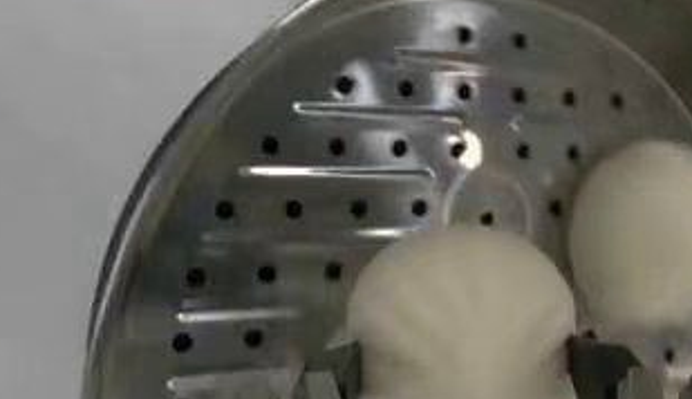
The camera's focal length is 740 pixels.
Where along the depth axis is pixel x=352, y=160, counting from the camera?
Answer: 28 cm
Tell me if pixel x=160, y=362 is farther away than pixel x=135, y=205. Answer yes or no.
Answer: yes
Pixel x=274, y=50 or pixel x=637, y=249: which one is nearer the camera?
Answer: pixel x=274, y=50
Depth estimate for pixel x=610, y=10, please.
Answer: 29 cm
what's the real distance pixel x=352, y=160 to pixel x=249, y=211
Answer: 4 cm
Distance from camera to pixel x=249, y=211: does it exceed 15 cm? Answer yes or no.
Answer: yes
